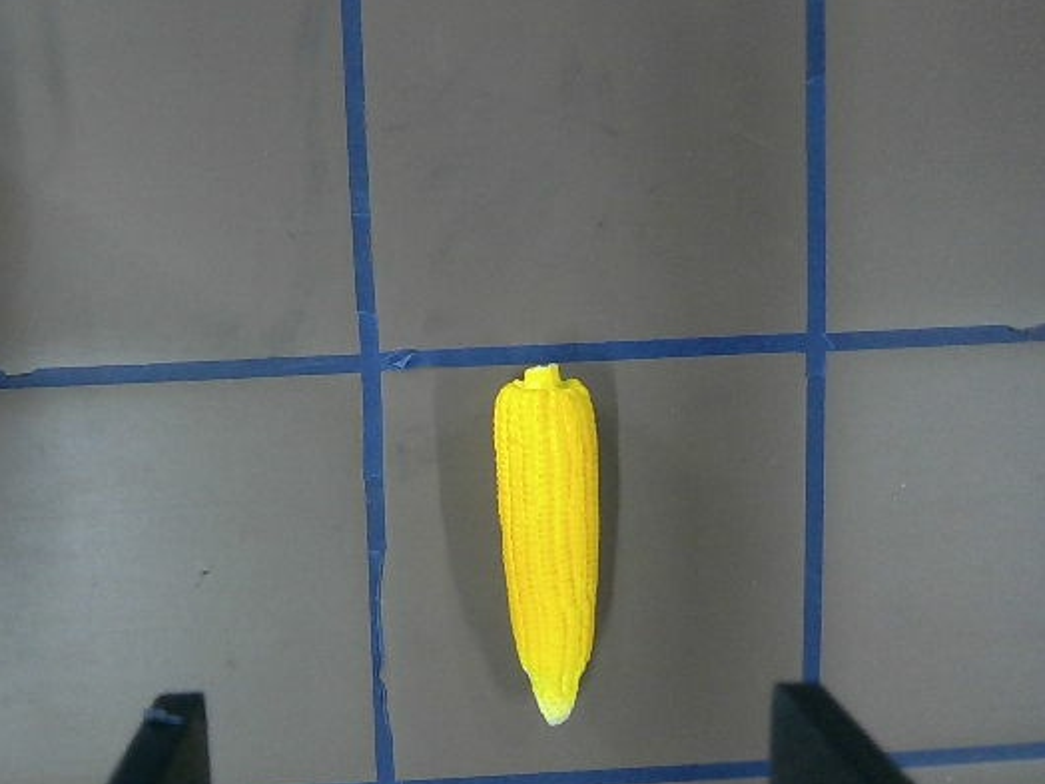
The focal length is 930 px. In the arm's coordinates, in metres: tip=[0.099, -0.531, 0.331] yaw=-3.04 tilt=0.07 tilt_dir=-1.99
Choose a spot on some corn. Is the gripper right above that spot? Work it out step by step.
Corn: pixel (545, 427)
Spot straight below the gripper: (423, 456)
Offset right in the picture ≈ 0.058 m
Offset up in the picture ≈ 0.018 m
Picture right, in the arm's axes = (cos(yaw), sin(yaw)) = (cos(-3.04), sin(-3.04)) = (-0.995, -0.101)
Picture up, in the arm's axes = (-sin(yaw), cos(yaw)) = (0.101, -0.995)
Move = offset right × picture right + offset up × picture up = 0.058 × (-0.995, -0.101) + 0.018 × (0.101, -0.995) = (-0.056, -0.024) m
Goal = tip + move = (0.099, -0.531) + (-0.056, -0.024) = (0.043, -0.555) m
Length of the move = √((-0.056)² + (-0.024)²) = 0.061 m
Lined up (within 0.02 m)? 0.061 ≥ 0.02, so no
